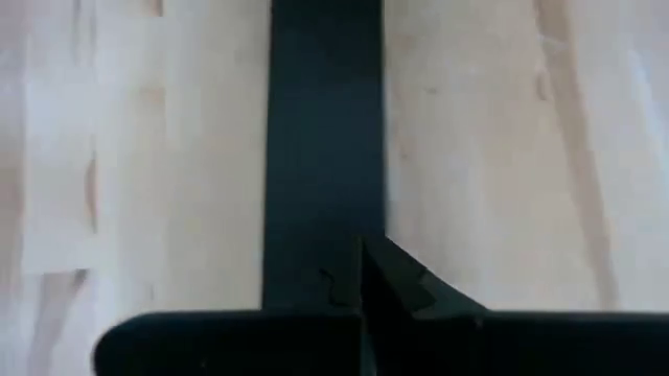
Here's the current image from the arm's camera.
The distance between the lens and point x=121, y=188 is 8 inches.
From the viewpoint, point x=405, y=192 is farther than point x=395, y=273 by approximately 4 inches.
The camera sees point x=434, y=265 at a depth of 7 inches.
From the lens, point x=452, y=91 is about 8 inches away.
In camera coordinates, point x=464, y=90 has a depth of 8 inches.
